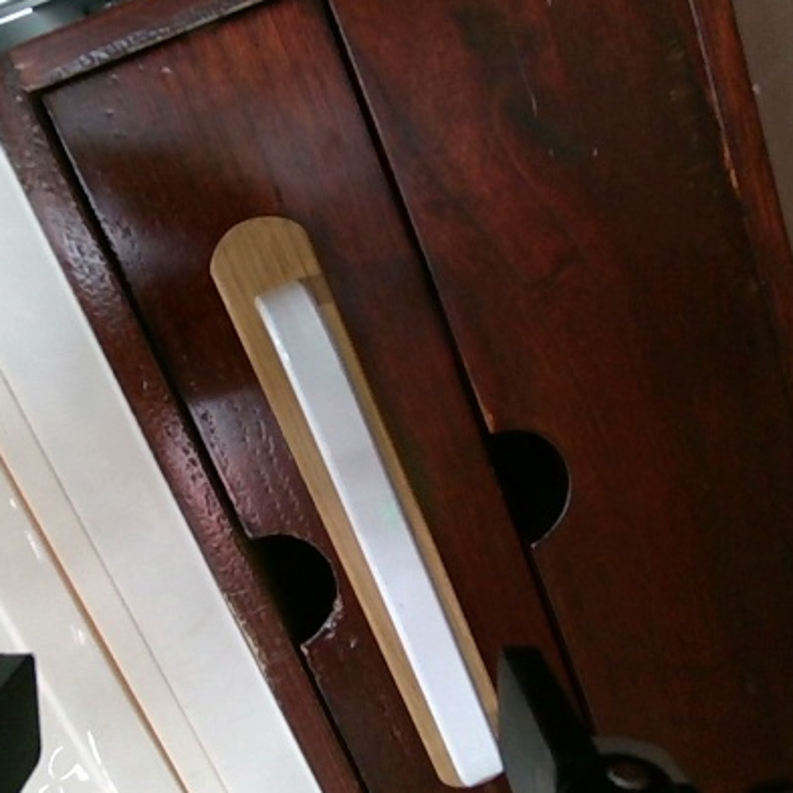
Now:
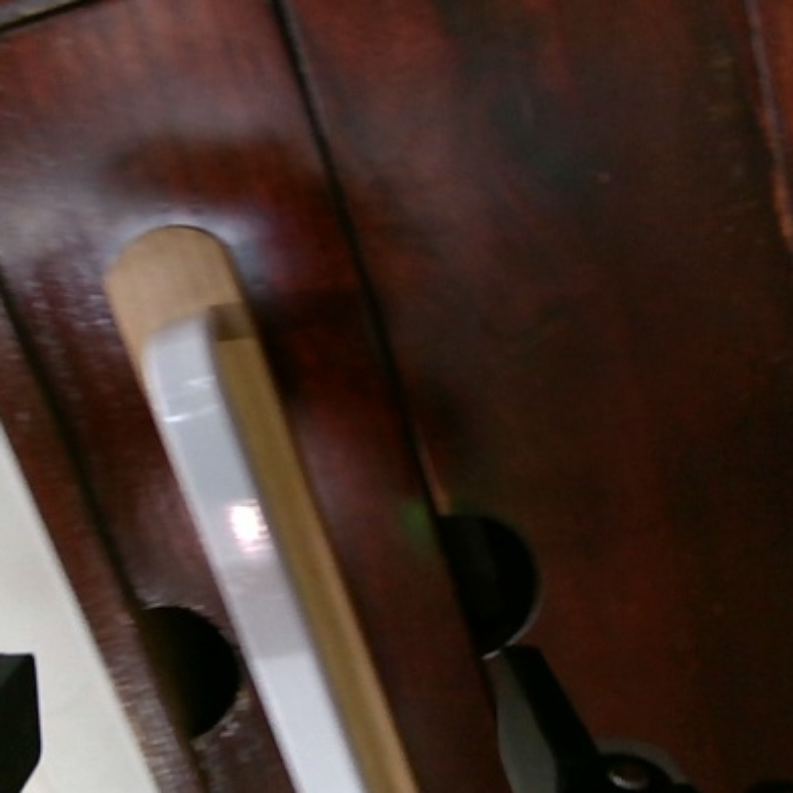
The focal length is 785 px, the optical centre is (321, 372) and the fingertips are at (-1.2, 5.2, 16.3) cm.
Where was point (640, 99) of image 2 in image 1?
[618, 88]
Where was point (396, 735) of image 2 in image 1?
[465, 620]
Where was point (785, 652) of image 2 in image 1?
[758, 515]
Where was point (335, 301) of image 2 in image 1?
[395, 267]
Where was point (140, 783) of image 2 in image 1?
[259, 687]
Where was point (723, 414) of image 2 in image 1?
[698, 330]
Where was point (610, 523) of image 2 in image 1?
[619, 425]
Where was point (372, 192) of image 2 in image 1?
[419, 177]
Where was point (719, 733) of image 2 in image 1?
[713, 585]
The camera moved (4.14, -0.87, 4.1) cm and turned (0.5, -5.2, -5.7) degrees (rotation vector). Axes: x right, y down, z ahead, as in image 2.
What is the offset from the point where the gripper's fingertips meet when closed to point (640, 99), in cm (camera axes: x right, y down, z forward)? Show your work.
Match in image 1: (618, 88)
Lens distortion: small
Without the rotation = (618, 88) rotated by (-0.5, 5.2, 5.7) degrees = (729, 120)
Parallax in x = 729 - 640 = 89 px
Pixels from centre = 729 - 321 = 408 px
Depth = (focal length * move right - pixels from centre * move ahead) / parallax = (785 * 4.14 - 408 * 4.1) / 89 = (3249.9 - 1672.8) / 89 = 1577.1 / 89 = 17.7 cm
Right of the camera = (x - centre x) * depth / focal length = (640 - 321) * 17.7 / 785 = 7.2 cm
Down from the camera = (y - centre y) * depth / focal length = (99 - 372) * 17.7 / 785 = -6.2 cm
Offset = (right, down, depth) - fingertips = (7.2, -6.2, 17.7) - (-1.2, 5.2, 16.3) = (8.4, -11.4, 1.4) cm
Would closing now pinch that exact spot? no
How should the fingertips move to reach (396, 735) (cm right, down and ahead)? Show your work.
Match in image 1: (465, 620)
Lens distortion: small
Without the rotation = (465, 620) rotated by (-0.5, 5.2, 5.7) degrees = (514, 650)
Parallax in x = 514 - 396 = 118 px
Pixels from centre = 514 - 321 = 193 px
Depth = (focal length * move right - pixels from centre * move ahead) / parallax = (785 * 4.14 - 193 * 4.1) / 118 = (3249.9 - 791.3) / 118 = 2458.6 / 118 = 20.8 cm
Right of the camera = (x - centre x) * depth / focal length = (396 - 321) * 20.8 / 785 = 2.0 cm
Down from the camera = (y - centre y) * depth / focal length = (735 - 372) * 20.8 / 785 = 9.6 cm
Offset = (right, down, depth) - fingertips = (2.0, 9.6, 20.8) - (-1.2, 5.2, 16.3) = (3.2, 4.4, 4.5) cm
Would closing now pinch that exact spot? no
